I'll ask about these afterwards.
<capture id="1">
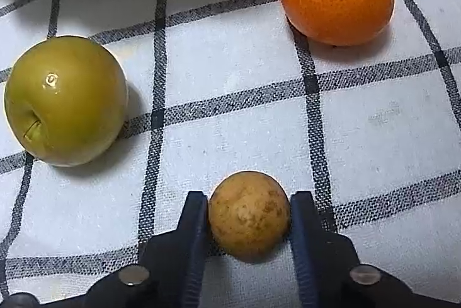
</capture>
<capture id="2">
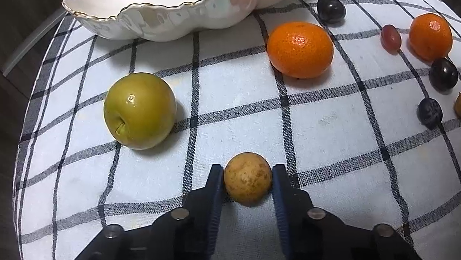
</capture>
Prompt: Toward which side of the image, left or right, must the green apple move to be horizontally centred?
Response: Right

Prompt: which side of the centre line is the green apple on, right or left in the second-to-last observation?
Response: Left

